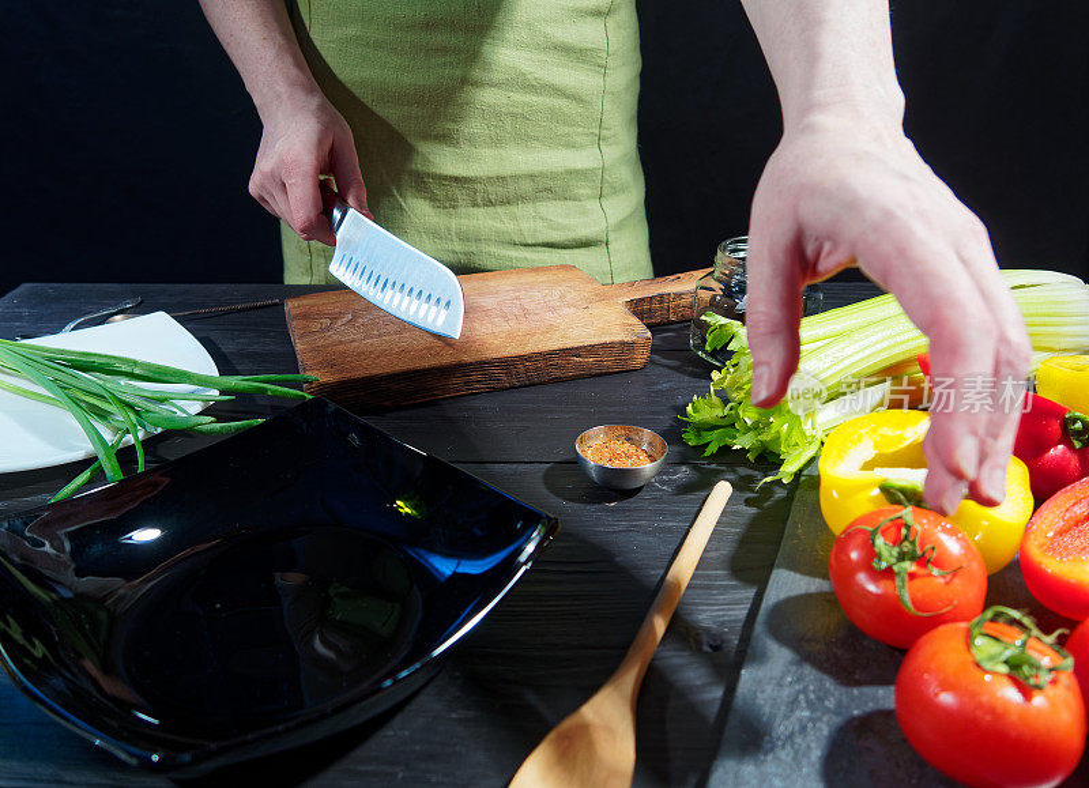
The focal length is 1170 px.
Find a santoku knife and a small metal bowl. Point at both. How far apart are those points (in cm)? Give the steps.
Santoku knife: pixel (395, 274), depth ≈ 77.3 cm
Small metal bowl: pixel (614, 471), depth ≈ 68.2 cm
Difference in the image plane ≈ 18.7 cm
Depth difference = 77.3 − 68.2 = 9.1 cm
Straight-line distance = √(difference in the image plane² + depth difference²) = √(18.7² + 9.1²) = 20.8 cm
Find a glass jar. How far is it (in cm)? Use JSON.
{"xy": [731, 296], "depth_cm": 85.1}
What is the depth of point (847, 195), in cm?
51.2
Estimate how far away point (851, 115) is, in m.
0.54
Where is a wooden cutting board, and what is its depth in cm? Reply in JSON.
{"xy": [490, 335], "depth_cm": 83.3}
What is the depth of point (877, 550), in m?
0.56
